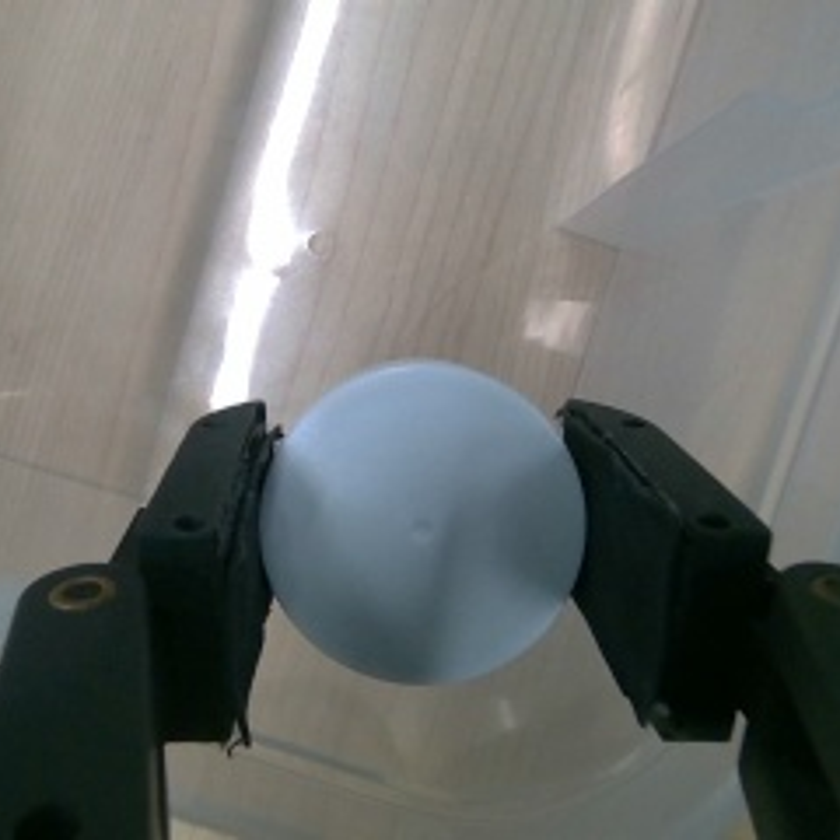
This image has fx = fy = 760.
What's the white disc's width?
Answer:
About 1.4 inches
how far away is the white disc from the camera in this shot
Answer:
About 3.3 inches
